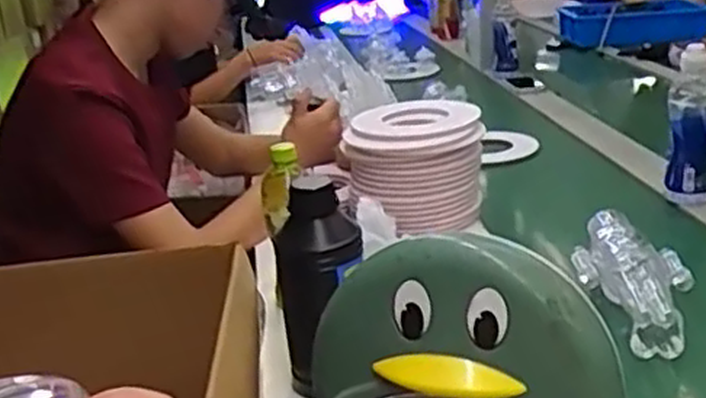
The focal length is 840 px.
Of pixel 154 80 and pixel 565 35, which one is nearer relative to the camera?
pixel 154 80

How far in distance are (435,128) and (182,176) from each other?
25.15 inches

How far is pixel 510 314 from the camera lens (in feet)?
1.399

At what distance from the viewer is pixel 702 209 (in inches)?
48.99

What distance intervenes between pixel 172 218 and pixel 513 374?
84.2 centimetres

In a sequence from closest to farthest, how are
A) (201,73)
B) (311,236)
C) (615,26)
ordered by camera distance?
(311,236) → (201,73) → (615,26)

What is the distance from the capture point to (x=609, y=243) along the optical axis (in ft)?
3.335

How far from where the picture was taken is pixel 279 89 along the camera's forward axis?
7.252 feet

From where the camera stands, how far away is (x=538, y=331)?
424 mm

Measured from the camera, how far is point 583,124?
6.244 ft

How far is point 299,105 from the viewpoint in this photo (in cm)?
137.0

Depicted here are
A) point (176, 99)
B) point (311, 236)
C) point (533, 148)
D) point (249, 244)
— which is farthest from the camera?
point (533, 148)

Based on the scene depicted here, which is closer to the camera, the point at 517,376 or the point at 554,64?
the point at 517,376

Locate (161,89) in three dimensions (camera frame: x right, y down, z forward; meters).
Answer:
(-0.303, -0.174, 1.343)

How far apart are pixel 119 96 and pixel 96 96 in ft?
0.099

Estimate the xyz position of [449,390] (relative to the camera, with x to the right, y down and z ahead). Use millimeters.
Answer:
(50, 99, 431)

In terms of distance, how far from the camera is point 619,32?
7.877 ft

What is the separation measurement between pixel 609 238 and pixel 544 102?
101.9 cm

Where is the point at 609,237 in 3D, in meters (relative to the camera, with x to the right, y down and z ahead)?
(0.319, 0.048, 1.031)

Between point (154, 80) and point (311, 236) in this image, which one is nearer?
point (311, 236)

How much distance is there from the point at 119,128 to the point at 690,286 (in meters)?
0.764

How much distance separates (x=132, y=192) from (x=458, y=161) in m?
0.463

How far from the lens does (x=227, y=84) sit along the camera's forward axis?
2.039 m
